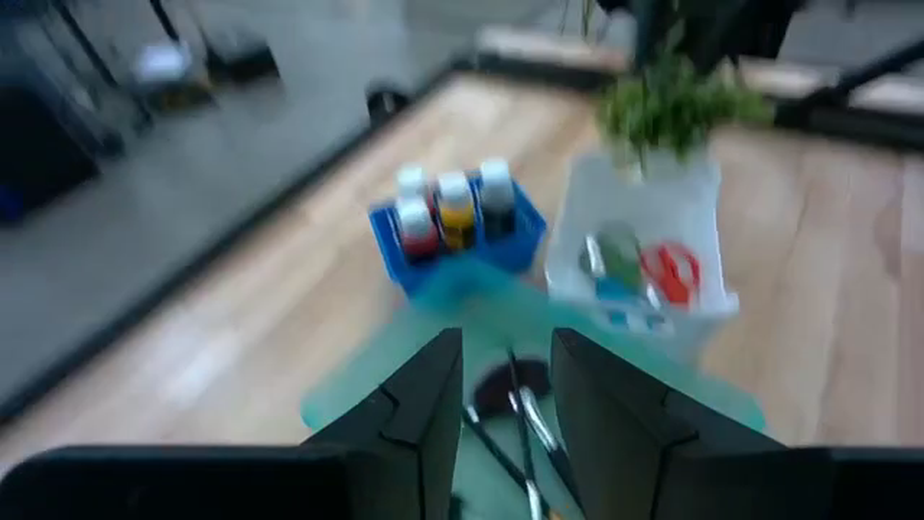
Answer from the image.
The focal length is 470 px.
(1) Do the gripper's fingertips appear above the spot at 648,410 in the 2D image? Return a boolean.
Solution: True.
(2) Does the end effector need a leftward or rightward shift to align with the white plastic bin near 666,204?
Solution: Right.
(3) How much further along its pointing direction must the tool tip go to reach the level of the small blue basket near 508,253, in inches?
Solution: Approx. 12.5in.
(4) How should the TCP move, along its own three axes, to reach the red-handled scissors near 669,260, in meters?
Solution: Move 0.183m to the right, 0.093m down and 0.326m forward.
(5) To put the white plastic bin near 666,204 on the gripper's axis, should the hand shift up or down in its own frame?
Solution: For pointing at the white plastic bin near 666,204, the required vertical shift in the gripper frame is down.
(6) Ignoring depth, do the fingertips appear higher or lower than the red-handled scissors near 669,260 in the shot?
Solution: The fingertips are lower in the shot.
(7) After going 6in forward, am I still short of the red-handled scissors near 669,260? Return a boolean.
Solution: true
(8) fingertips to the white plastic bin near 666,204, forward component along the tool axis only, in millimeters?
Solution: 366mm forward.
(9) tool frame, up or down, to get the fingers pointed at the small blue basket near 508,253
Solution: In the gripper's own frame, the vertical direction toward the small blue basket near 508,253 is down.
